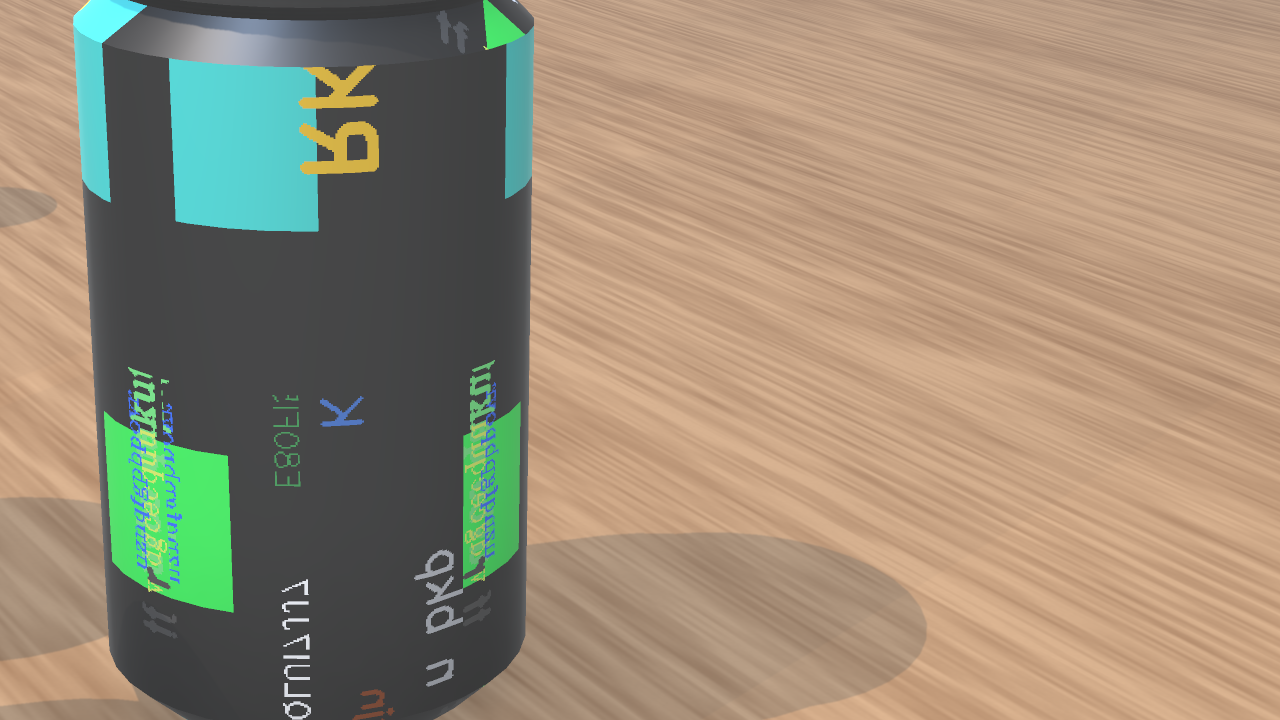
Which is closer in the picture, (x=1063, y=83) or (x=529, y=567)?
(x=529, y=567)

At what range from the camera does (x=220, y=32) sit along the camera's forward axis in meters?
0.28

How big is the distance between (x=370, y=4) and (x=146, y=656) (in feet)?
0.33

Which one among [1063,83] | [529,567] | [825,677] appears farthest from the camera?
[1063,83]

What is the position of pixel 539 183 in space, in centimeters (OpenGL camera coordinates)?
(-2.7, 4.8, -60.1)

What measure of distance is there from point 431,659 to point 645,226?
0.27 m

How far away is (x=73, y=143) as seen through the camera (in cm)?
62.6

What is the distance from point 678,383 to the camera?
1.508ft

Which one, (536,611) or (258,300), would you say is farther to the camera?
(536,611)

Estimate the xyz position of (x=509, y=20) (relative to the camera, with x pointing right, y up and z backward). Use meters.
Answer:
(-0.018, 0.046, -0.299)

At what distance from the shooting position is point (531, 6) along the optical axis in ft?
2.73

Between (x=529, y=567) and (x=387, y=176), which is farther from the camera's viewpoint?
(x=529, y=567)

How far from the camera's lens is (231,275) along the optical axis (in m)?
0.29

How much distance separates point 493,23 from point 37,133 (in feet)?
1.23

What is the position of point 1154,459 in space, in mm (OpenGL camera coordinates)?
(100, -19, -428)

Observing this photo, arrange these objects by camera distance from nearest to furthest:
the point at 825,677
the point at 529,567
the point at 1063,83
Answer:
the point at 825,677 → the point at 529,567 → the point at 1063,83

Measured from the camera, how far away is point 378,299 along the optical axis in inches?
11.43

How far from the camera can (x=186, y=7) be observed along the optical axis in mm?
281

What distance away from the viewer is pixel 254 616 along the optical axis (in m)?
0.30

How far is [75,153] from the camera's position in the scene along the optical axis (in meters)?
0.62

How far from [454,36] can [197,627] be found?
0.09 meters

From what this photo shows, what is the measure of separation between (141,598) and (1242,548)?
0.19 metres
